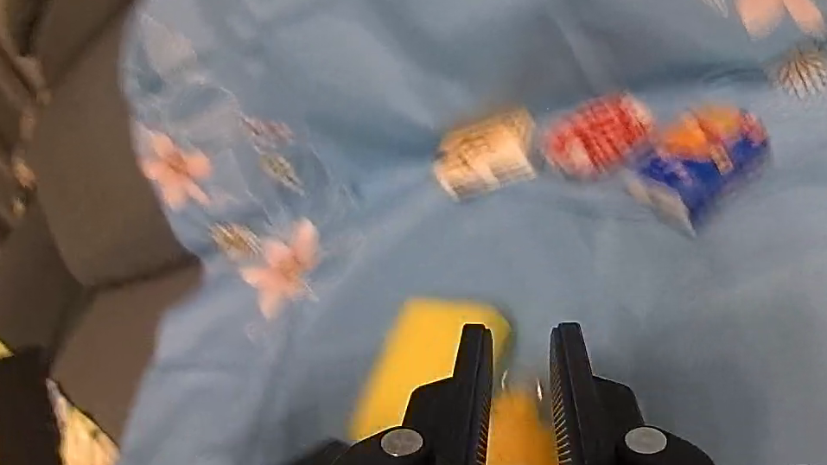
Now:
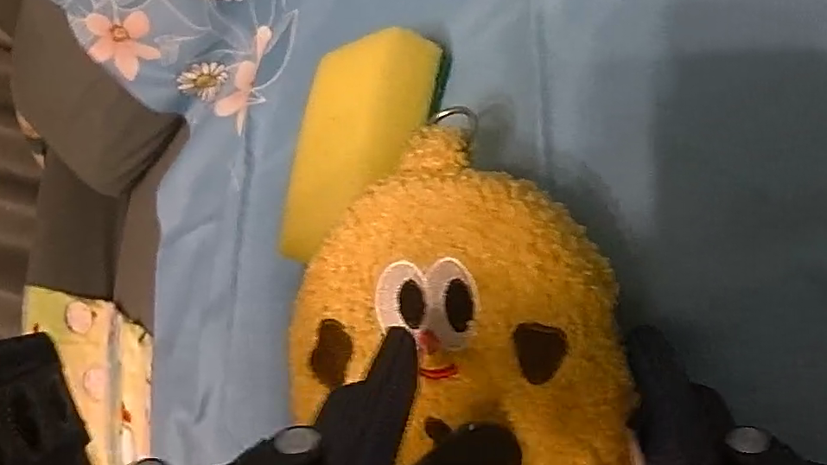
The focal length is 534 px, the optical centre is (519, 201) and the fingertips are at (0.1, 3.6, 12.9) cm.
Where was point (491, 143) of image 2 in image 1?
[549, 407]
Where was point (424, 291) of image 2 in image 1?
out of view
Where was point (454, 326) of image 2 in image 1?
out of view
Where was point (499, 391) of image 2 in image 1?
out of view
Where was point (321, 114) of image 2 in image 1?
[410, 348]
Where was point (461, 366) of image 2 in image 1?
out of view
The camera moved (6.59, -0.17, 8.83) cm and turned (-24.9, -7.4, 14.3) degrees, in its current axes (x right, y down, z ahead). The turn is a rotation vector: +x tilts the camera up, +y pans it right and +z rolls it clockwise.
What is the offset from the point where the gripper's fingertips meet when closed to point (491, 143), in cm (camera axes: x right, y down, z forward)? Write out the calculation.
Match in image 1: (549, 407)
Lens distortion: small
Without the rotation = (549, 407) rotated by (24.9, 7.4, -14.3) degrees = (635, 147)
Disparity in x = 635 - 491 = 144 px
Pixels from centre = 635 - 519 = 116 px
Depth = (focal length × move right - pixels from centre × move ahead) / disparity = (534 × 6.59 - 116 × 8.83) / 144 = (3519.06 - 1024.28) / 144 = 2494.78 / 144 = 17.3 cm
Right of the camera = (x - centre x) × depth / focal length = (491 - 519) × 17.3 / 534 = -0.9 cm
Down from the camera = (y - centre y) × depth / focal length = (143 - 201) × 17.3 / 534 = -1.9 cm
Offset = (right, down, depth) - fingertips = (-0.9, -1.9, 17.3) - (0.1, 3.6, 12.9) = (-1.0, -5.5, 4.4) cm
Would closing now pinch that exact spot? no
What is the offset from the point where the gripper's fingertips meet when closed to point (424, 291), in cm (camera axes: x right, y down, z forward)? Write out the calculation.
Match in image 1: out of view, so can't triangulate
Estimated depth ≈ 13.1 cm
Right of the camera = (x - centre x) × depth / focal length = (424 - 519) × 13.1 / 534 = -2.3 cm
Down from the camera = (y - centre y) × depth / focal length = (291 - 201) × 13.1 / 534 = 2.2 cm
Offset = (right, down, depth) - fingertips = (-2.3, 2.2, 13.1) - (0.1, 3.6, 12.9) = (-2.4, -1.4, 0.2) cm
Would closing now pinch that exact spot? maybe
